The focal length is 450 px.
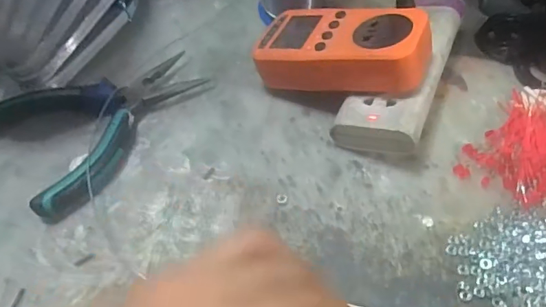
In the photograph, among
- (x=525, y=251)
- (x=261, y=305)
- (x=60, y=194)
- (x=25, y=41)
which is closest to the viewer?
(x=261, y=305)

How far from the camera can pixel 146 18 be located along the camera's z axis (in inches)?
16.84

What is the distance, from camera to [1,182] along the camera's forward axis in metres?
0.325

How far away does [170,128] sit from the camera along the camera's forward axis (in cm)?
34.8

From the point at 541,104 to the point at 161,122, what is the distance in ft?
0.982

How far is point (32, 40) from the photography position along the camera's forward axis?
0.339 m

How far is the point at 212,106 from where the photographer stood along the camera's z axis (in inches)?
14.20

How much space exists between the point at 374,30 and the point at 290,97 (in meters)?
0.087

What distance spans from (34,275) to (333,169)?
195mm

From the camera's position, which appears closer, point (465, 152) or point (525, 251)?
point (525, 251)

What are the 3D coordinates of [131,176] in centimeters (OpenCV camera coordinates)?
(-9.4, 1.6, 32.1)

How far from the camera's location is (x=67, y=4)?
347mm

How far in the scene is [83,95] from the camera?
346 mm

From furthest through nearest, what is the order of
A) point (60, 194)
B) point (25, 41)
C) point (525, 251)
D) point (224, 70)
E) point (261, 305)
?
point (224, 70)
point (25, 41)
point (60, 194)
point (525, 251)
point (261, 305)

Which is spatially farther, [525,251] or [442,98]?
[442,98]

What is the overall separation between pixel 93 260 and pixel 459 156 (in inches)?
10.01

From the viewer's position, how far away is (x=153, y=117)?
1.158 ft

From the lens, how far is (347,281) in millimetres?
268

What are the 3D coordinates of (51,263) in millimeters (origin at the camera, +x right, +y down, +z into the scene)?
(-130, 66, 287)

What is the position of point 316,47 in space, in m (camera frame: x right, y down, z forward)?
(0.032, -0.076, 0.318)

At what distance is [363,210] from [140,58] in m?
0.225

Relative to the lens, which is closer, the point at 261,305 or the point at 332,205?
the point at 261,305
